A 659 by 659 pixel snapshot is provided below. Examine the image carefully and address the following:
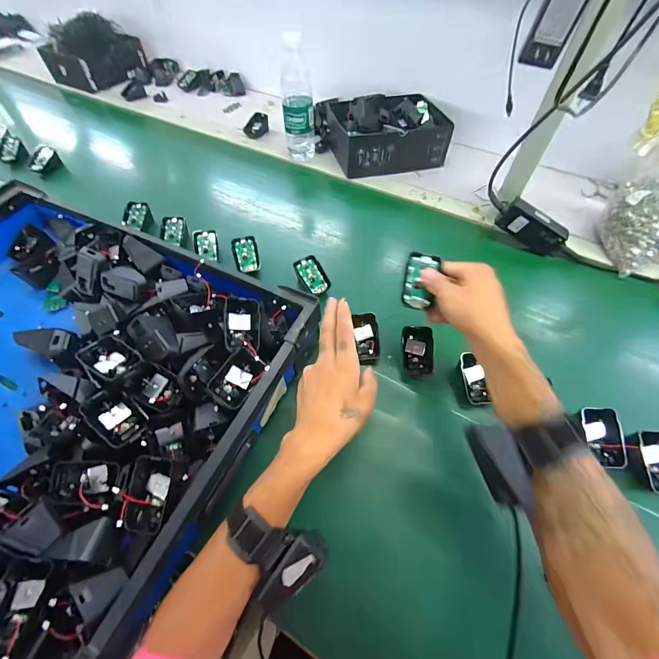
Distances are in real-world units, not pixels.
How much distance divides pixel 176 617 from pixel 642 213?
32.52 inches

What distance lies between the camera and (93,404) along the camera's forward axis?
0.35 metres

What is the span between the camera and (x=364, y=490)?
0.50 m

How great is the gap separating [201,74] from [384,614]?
1.41m

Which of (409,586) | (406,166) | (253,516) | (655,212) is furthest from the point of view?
(406,166)

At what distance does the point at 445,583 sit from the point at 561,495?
0.27 m

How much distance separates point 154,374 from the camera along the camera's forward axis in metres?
0.39

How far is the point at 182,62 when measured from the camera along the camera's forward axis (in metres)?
1.05

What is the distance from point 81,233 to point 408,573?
2.390 ft

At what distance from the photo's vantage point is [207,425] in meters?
0.34

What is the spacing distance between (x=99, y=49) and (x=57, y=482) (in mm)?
1286

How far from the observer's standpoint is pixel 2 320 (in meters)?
0.51

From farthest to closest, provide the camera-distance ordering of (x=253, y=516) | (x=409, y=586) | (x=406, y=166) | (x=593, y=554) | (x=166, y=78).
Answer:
(x=166, y=78)
(x=406, y=166)
(x=409, y=586)
(x=253, y=516)
(x=593, y=554)

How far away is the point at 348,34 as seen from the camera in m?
0.88

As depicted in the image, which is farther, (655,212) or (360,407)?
(655,212)

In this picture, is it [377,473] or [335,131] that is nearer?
[377,473]

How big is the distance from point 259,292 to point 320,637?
1.550 ft

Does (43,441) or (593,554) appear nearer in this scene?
(593,554)

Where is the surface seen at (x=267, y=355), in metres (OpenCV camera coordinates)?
(-0.077, 0.033, 0.395)

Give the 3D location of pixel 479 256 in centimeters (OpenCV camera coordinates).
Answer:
(38.7, -18.8, 81.6)

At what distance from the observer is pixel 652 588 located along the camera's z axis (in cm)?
20.8

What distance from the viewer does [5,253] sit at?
563 millimetres

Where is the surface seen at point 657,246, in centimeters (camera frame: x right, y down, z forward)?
(55.7, -14.1, 53.7)
